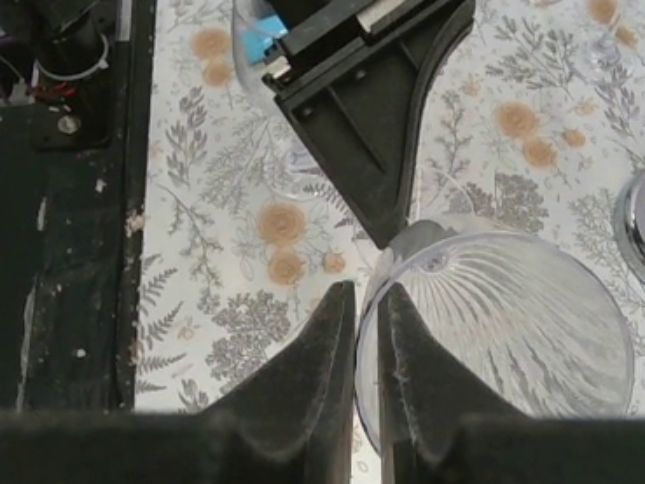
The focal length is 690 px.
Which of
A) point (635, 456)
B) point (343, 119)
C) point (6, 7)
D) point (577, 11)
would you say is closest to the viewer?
point (635, 456)

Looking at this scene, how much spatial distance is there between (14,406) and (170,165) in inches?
8.90

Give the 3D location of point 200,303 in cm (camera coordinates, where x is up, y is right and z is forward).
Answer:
(-4.7, -9.5, 55.0)

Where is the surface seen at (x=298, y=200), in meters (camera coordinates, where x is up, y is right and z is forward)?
(0.036, -0.020, 0.589)

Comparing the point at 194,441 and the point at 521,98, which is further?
the point at 521,98

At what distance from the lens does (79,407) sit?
0.519 m

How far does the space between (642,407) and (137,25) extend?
1.883ft

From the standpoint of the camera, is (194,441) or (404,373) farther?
(404,373)

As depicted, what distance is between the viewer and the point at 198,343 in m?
0.535

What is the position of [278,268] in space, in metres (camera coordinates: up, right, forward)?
(-0.021, -0.034, 0.561)

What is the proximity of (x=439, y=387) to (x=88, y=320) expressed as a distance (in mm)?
502

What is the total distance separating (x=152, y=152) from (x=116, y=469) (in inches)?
23.75

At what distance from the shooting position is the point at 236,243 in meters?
0.572

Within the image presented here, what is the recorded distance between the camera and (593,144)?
1.986ft

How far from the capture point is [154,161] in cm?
61.2

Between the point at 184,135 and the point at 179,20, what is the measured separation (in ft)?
0.469

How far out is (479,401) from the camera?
0.086 meters

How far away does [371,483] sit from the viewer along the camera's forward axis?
1.585ft

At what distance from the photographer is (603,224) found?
568mm

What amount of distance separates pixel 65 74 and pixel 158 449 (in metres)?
0.653

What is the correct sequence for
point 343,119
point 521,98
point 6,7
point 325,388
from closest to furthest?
point 325,388, point 343,119, point 6,7, point 521,98

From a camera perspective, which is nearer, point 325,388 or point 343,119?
point 325,388

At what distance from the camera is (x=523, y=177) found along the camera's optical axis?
1.943 feet
